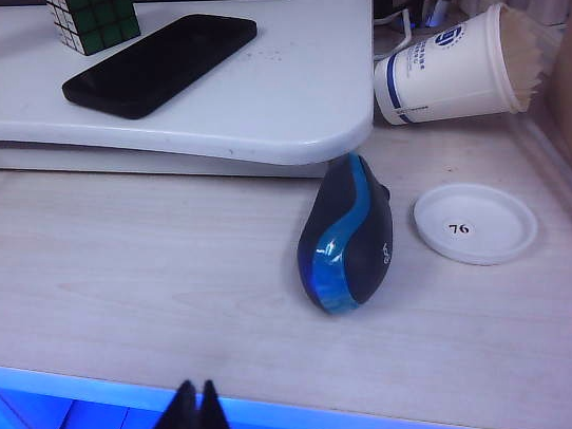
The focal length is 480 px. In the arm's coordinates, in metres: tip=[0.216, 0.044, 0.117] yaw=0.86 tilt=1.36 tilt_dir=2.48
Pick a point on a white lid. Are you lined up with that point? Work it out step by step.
White lid: pixel (475, 222)
Where the gripper would land if lowered vertically: below the image
Offset right in the image ≈ 0.133 m
Offset up in the image ≈ 0.162 m
Image right, in the arm's axes = (cos(yaw), sin(yaw)) = (cos(0.86), sin(0.86)) = (0.652, 0.758)
Image up, in the arm's axes = (-sin(yaw), cos(yaw)) = (-0.758, 0.652)
Move = offset right · image right + offset up · image up = 0.133 · (0.652, 0.758) + 0.162 · (-0.758, 0.652) = (-0.036, 0.206) m
New position = tip + move = (0.216, 0.044) + (-0.036, 0.206) = (0.180, 0.250) m
Length of the move = √((-0.036)² + 0.206²) = 0.209 m
Lined up (within 0.02 m)? 0.209 ≥ 0.02, so no
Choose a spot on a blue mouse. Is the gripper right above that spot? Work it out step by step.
Blue mouse: pixel (345, 235)
Where the gripper would land if lowered vertically: below the image
Offset right in the image ≈ 0.048 m
Offset up in the image ≈ 0.108 m
Image right, in the arm's axes = (cos(yaw), sin(yaw)) = (cos(0.86), sin(0.86)) = (0.652, 0.758)
Image up, in the arm's axes = (-sin(yaw), cos(yaw)) = (-0.758, 0.652)
Move = offset right · image right + offset up · image up = 0.048 · (0.652, 0.758) + 0.108 · (-0.758, 0.652) = (-0.051, 0.107) m
New position = tip + move = (0.216, 0.044) + (-0.051, 0.107) = (0.165, 0.151) m
Length of the move = √((-0.051)² + 0.107²) = 0.119 m
Lined up (within 0.02 m)? 0.119 ≥ 0.02, so no
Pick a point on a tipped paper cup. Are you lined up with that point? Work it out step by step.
Tipped paper cup: pixel (456, 66)
Where the gripper would land if lowered vertically: below the image
Offset right in the image ≈ 0.136 m
Offset up in the image ≈ 0.232 m
Image right, in the arm's axes = (cos(yaw), sin(yaw)) = (cos(0.86), sin(0.86)) = (0.652, 0.758)
Image up, in the arm's axes = (-sin(yaw), cos(yaw)) = (-0.758, 0.652)
Move = offset right · image right + offset up · image up = 0.136 · (0.652, 0.758) + 0.232 · (-0.758, 0.652) = (-0.087, 0.254) m
New position = tip + move = (0.216, 0.044) + (-0.087, 0.254) = (0.129, 0.298) m
Length of the move = √((-0.087)² + 0.254²) = 0.268 m
Lined up (within 0.02 m)? 0.268 ≥ 0.02, so no
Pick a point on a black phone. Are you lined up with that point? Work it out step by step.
Black phone: pixel (161, 63)
Where the gripper would land if lowered vertically: below the image
Offset right in the image ≈ -0.062 m
Offset up in the image ≈ 0.288 m
Image right, in the arm's axes = (cos(yaw), sin(yaw)) = (cos(0.86), sin(0.86)) = (0.652, 0.758)
Image up, in the arm's axes = (-sin(yaw), cos(yaw)) = (-0.758, 0.652)
Move = offset right · image right + offset up · image up = -0.062 · (0.652, 0.758) + 0.288 · (-0.758, 0.652) = (-0.259, 0.141) m
New position = tip + move = (0.216, 0.044) + (-0.259, 0.141) = (-0.043, 0.185) m
Length of the move = √((-0.259)² + 0.141²) = 0.295 m
Lined up (within 0.02 m)? 0.295 ≥ 0.02, so no
